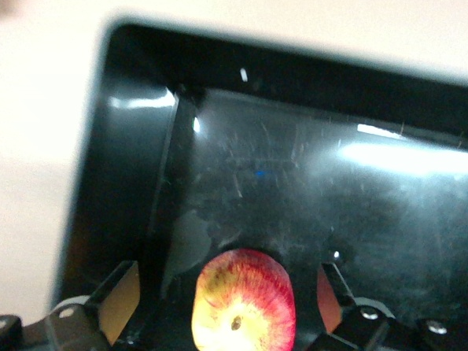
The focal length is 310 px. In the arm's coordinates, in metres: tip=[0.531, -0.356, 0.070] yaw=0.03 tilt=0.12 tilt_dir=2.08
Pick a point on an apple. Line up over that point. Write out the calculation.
Apple: at (243, 304)
Where the gripper would land: (233, 268)
Gap right in the picture ~ 0.007 m
Gap up in the picture ~ -0.017 m
Picture right, in the arm's axes = (cos(yaw), sin(yaw)) = (cos(0.03), sin(0.03)) = (1.000, 0.030)
Picture up, in the arm's axes = (-sin(yaw), cos(yaw)) = (-0.030, 1.000)
Move = gap right * picture right + gap up * picture up = 0.007 * (1.000, 0.030) + (-0.017) * (-0.030, 1.000) = (0.008, -0.017) m
New position = tip + move = (0.531, -0.356) + (0.008, -0.017) = (0.539, -0.373) m
Distance to move = sqrt(0.008**2 + (-0.017)**2) = 0.019 m
Already lined up (within 0.02 m)? 0.019 < 0.02, so yes
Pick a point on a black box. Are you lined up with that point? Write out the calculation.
Black box: at (132, 178)
Where the gripper would land: (233, 268)
Gap right in the picture ~ -0.067 m
Gap up in the picture ~ 0.056 m
Picture right, in the arm's axes = (cos(yaw), sin(yaw)) = (cos(0.03), sin(0.03)) = (1.000, 0.030)
Picture up, in the arm's axes = (-sin(yaw), cos(yaw)) = (-0.030, 1.000)
Move = gap right * picture right + gap up * picture up = -0.067 * (1.000, 0.030) + 0.056 * (-0.030, 1.000) = (-0.069, 0.054) m
New position = tip + move = (0.531, -0.356) + (-0.069, 0.054) = (0.462, -0.302) m
Distance to move = sqrt((-0.069)**2 + 0.054**2) = 0.088 m
Lined up (within 0.02 m)? 0.088 >= 0.02, so no
